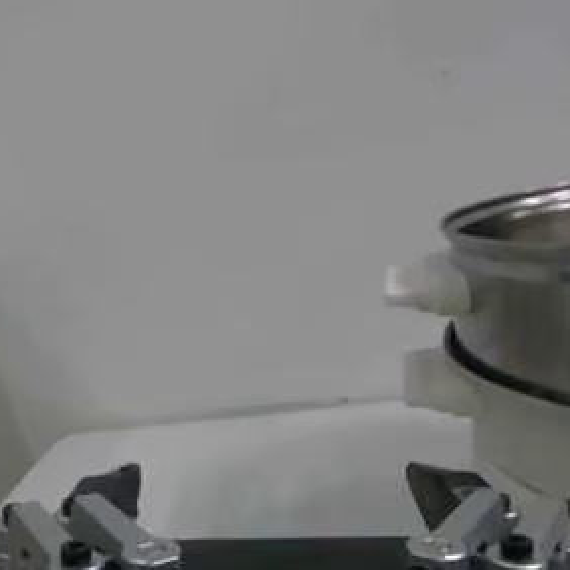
[INFO] width of the white handle at column 425, row 288: 2 inches.
